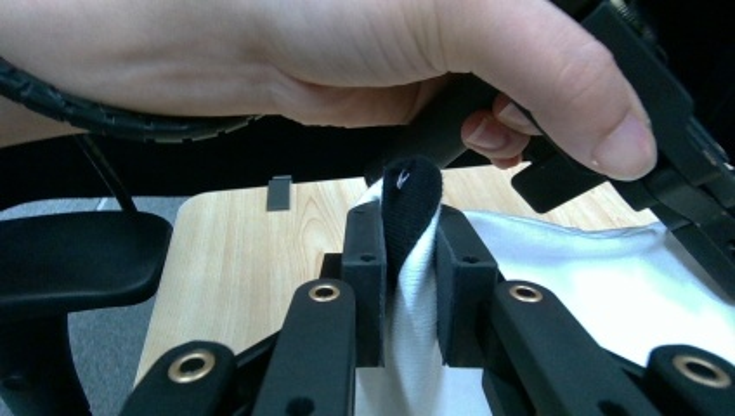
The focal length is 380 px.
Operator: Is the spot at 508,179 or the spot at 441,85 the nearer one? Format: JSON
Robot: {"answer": "spot at 441,85"}
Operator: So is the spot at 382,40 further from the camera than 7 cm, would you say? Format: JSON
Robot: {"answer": true}
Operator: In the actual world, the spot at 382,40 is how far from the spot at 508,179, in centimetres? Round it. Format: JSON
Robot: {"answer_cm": 34}
